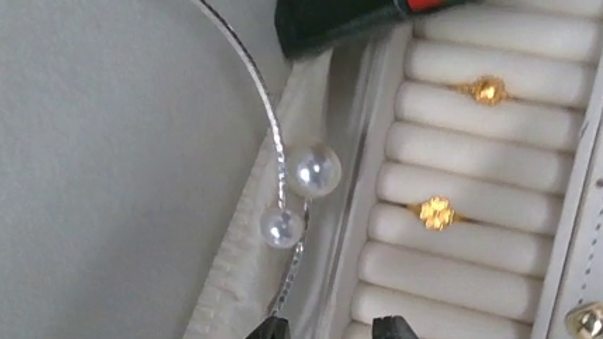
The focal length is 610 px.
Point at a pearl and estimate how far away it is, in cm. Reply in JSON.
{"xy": [314, 170], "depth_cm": 18.5}
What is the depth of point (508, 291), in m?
0.18
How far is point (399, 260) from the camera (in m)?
0.19
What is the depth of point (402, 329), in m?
0.14
